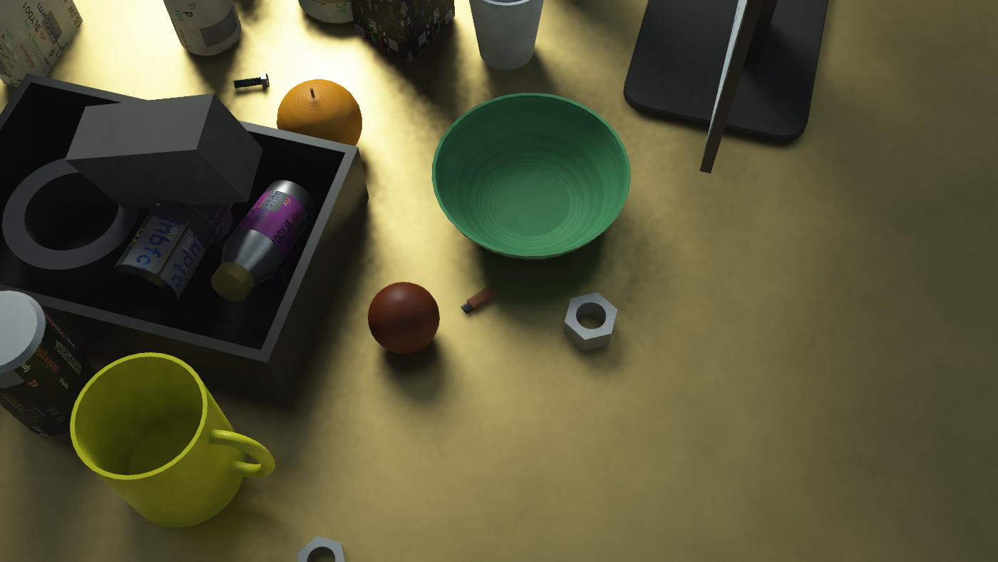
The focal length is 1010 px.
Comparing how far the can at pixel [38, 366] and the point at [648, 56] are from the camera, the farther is the point at [648, 56].
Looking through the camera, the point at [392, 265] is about 33.8 in away.
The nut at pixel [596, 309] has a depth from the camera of 32.5 in.
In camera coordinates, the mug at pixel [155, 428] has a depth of 30.9 in.
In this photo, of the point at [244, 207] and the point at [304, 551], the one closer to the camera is the point at [304, 551].
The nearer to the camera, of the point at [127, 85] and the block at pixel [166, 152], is the block at pixel [166, 152].
